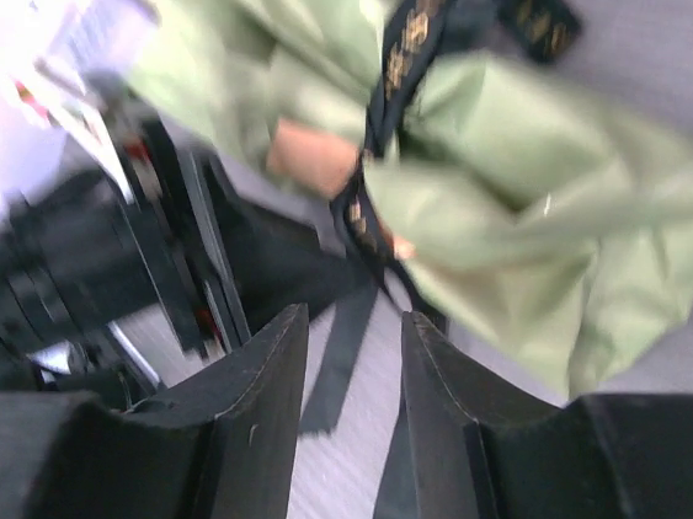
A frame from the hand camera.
**Need depth of the surface at x=352, y=191 from the camera.
1. 0.23 meters
2. 0.13 meters**
1

**Estimate the camera's range to the surface at x=662, y=53.
1. 0.11 meters
2. 0.20 meters
3. 0.06 meters**
2

**Give me the direct distance from the surface at x=428, y=20 to the surface at x=602, y=372.
1. 0.38 meters
2. 0.55 meters
3. 0.17 meters
4. 0.26 meters**
3

